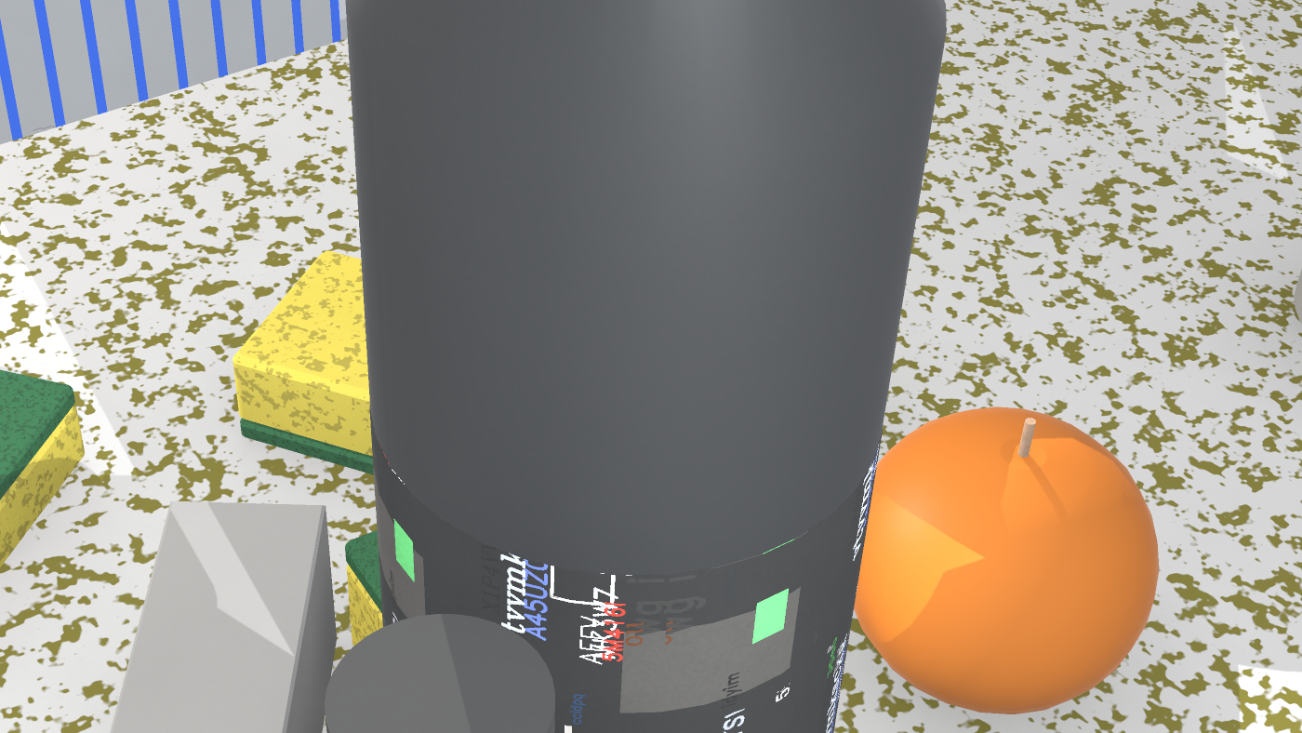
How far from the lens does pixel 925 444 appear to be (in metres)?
0.47

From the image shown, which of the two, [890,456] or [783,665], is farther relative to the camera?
[890,456]

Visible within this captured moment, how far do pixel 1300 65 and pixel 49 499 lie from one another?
483 mm

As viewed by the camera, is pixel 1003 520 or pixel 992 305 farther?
pixel 992 305

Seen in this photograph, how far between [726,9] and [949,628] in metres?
0.23

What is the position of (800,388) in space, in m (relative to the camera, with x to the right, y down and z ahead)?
(0.022, 0.003, 0.290)

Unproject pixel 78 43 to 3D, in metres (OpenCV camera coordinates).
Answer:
(-0.225, -0.127, 0.772)

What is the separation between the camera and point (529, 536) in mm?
302

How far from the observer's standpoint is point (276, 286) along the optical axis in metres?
0.61

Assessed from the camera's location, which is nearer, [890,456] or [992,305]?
[890,456]

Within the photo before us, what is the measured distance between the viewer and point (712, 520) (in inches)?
11.77

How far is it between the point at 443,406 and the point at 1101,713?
0.26 m

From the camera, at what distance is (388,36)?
0.878 ft

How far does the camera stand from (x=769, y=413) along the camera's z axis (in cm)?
28.9

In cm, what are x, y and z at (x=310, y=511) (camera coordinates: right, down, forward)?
(-8.1, 3.4, 46.3)

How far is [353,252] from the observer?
0.62 metres

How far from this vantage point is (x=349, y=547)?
1.545 ft

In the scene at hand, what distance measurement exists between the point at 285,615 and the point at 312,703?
2.7cm

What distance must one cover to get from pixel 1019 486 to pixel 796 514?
0.16 metres

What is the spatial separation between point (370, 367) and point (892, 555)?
0.18 m

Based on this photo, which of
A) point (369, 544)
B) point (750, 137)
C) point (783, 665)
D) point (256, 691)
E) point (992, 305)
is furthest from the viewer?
point (992, 305)

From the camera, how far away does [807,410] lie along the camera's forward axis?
29.4 cm

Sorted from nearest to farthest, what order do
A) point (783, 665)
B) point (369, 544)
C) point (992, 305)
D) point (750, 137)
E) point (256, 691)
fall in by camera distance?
point (750, 137), point (783, 665), point (256, 691), point (369, 544), point (992, 305)
